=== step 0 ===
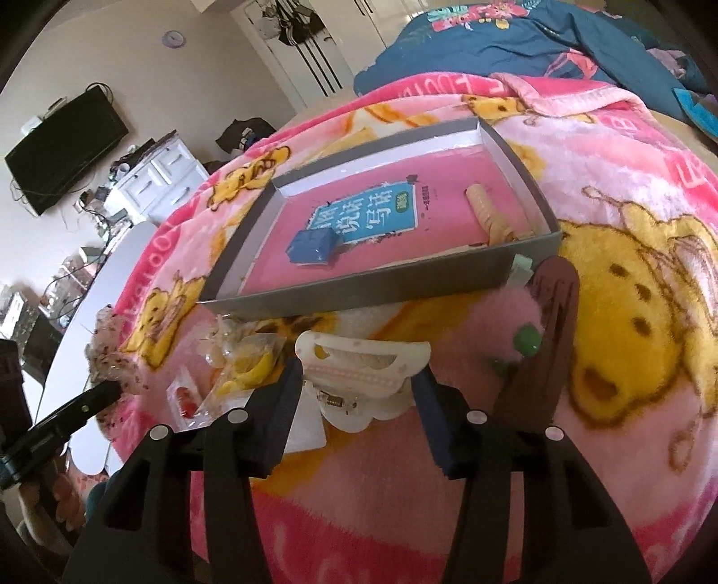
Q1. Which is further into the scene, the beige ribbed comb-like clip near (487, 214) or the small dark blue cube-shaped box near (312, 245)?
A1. the small dark blue cube-shaped box

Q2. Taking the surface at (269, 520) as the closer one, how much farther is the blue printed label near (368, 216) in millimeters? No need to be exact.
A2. about 144 mm

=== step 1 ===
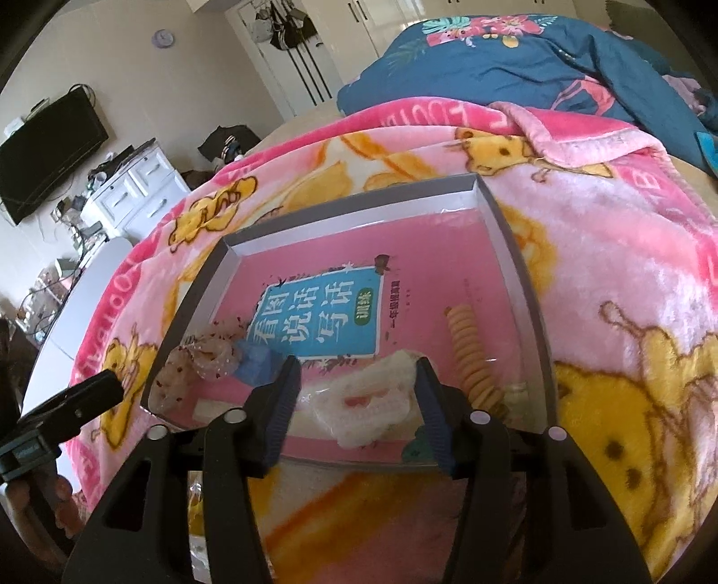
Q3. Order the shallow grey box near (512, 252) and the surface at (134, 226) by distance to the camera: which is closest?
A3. the shallow grey box near (512, 252)

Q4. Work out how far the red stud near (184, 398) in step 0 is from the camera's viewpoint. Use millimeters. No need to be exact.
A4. about 191 mm

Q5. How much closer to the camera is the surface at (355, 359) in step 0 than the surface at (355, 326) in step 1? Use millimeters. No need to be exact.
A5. 78 mm

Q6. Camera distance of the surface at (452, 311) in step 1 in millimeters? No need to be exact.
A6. about 166 mm

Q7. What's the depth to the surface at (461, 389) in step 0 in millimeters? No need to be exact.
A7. about 131 mm

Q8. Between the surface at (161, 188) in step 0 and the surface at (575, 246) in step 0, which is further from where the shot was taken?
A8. the surface at (161, 188) in step 0

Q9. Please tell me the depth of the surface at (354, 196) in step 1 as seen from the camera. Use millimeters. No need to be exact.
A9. about 259 mm

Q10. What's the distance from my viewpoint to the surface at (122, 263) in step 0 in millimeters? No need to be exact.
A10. about 897 mm

